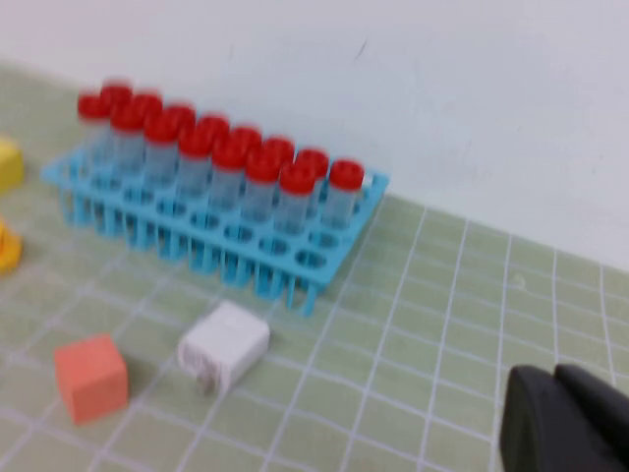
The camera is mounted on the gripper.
Which is further into the scene, the spot at pixel (x=289, y=384) or the spot at pixel (x=555, y=413)?
A) the spot at pixel (x=289, y=384)
B) the spot at pixel (x=555, y=413)
-> A
Quick one: depth of the spot at pixel (x=244, y=373)?
A) 8.3 inches
B) 4.0 inches
C) 17.2 inches
-> C
Along the viewing direction, how far away is the spot at pixel (x=322, y=415)?
A) 9.2 inches
B) 16.5 inches
C) 29.3 inches
-> B
The spot at pixel (x=305, y=40): less than 17 inches from camera?
A) No
B) Yes
-> A
